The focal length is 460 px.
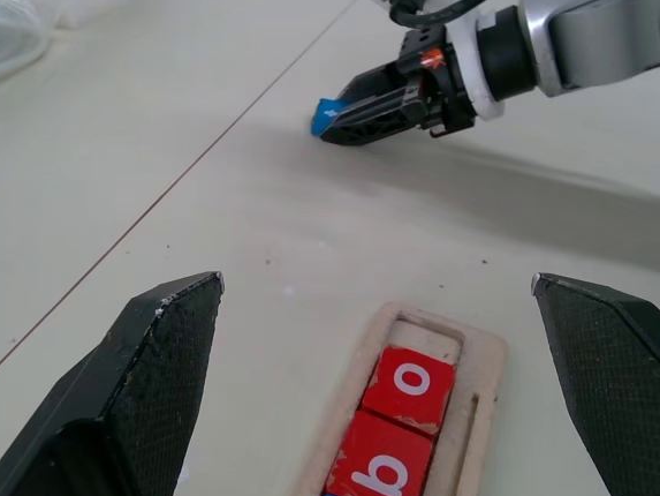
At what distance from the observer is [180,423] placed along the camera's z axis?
0.076 m

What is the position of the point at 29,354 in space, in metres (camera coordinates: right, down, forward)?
(-0.133, 0.047, 0.199)

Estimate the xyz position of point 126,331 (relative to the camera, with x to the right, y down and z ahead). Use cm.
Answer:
(-3.1, 1.3, 6.9)

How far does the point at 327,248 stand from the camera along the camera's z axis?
0.786ft

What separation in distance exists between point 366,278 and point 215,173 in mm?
116

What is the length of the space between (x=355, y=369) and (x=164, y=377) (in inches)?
5.11

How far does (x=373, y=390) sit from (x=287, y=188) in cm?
13.3

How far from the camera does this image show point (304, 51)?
37.3 centimetres

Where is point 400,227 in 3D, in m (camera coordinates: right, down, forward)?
(0.038, -0.011, 0.247)

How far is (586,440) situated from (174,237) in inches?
8.39

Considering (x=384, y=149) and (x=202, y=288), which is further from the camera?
(x=384, y=149)

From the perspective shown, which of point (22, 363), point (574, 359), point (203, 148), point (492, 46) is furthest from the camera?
point (203, 148)

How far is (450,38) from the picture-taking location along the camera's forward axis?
0.790 ft

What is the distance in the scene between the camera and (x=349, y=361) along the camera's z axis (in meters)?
0.196

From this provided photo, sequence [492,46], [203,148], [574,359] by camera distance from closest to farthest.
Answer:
[574,359]
[492,46]
[203,148]

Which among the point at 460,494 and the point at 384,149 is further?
the point at 384,149

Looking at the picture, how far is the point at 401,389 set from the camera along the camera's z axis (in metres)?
0.180

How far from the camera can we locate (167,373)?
0.072 metres

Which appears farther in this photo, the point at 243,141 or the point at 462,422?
the point at 243,141

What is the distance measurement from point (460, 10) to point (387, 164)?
9.1cm

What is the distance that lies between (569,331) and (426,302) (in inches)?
5.09

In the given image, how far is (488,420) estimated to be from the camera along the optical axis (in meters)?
0.172

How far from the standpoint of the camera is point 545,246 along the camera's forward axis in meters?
0.239
